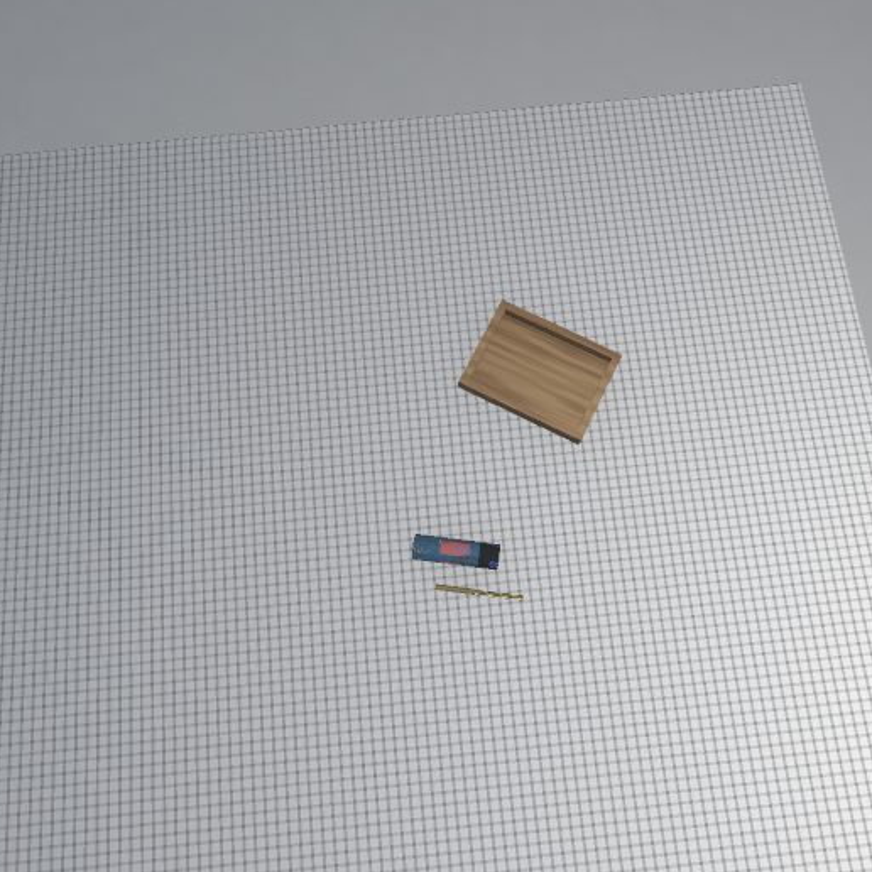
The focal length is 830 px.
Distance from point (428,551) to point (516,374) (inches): 6.9 inches
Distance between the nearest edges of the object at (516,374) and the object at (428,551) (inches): 4.3 inches
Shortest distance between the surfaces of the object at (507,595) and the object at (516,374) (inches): 5.4 inches
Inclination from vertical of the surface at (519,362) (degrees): 90 deg
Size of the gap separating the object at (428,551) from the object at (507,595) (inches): 0.7 inches
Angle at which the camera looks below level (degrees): 75 deg
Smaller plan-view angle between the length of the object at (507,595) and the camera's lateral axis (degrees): 8 deg
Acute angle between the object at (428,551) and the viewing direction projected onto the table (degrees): 79 deg
